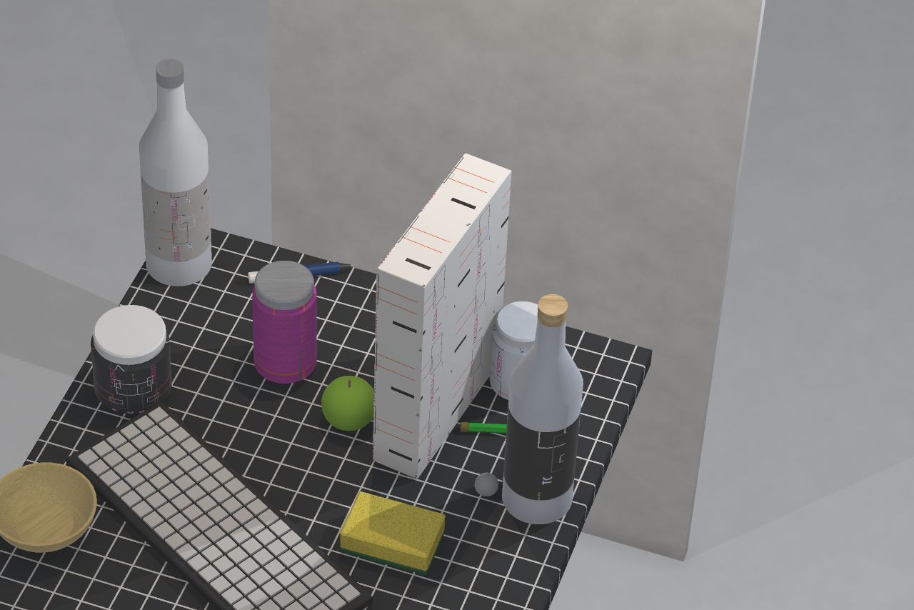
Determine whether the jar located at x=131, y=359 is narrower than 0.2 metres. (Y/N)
Y

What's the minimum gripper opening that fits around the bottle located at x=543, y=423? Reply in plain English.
Best guess: 0.07 metres.

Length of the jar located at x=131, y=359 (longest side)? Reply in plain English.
It's 0.12 metres long.

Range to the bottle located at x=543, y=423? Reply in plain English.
I'd say 3.08 metres.

